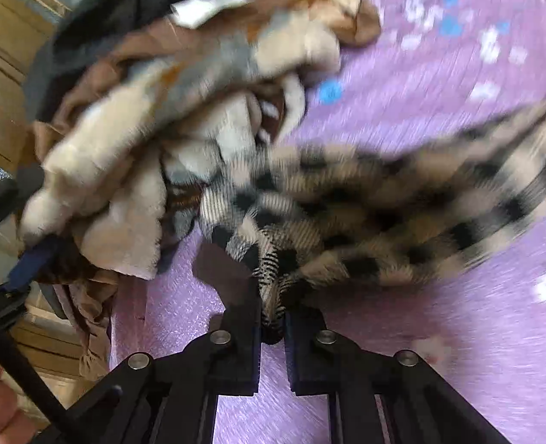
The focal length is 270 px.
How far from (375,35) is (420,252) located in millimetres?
208

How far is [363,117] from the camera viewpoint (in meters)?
0.16

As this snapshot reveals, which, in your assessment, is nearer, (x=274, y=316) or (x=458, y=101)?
(x=274, y=316)

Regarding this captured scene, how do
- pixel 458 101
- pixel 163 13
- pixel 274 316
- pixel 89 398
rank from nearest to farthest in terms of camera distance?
pixel 89 398 → pixel 274 316 → pixel 458 101 → pixel 163 13

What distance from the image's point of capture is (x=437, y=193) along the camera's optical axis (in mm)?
74

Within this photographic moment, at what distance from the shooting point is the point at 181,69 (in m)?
0.12

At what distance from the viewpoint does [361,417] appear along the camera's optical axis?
45 millimetres

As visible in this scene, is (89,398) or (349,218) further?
(349,218)

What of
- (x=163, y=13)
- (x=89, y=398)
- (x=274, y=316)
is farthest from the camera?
(x=163, y=13)

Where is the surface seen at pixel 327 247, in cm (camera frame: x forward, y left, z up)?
(11.5, -2.4, -1.1)

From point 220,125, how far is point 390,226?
11.7 cm

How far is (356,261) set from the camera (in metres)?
0.11

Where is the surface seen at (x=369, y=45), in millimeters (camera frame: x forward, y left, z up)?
(188, -88, 158)

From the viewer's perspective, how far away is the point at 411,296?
0.11 metres

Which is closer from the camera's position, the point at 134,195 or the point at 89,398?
the point at 89,398

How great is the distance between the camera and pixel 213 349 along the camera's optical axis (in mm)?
70

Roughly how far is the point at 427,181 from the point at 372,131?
0.10 meters

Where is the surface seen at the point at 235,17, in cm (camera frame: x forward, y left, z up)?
(12.4, 2.2, 12.4)

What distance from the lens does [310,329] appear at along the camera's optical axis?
0.08 metres

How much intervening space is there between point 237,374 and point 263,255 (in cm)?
5.9

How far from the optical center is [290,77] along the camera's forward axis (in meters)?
0.17

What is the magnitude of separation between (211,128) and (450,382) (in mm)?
189

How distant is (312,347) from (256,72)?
0.15 meters
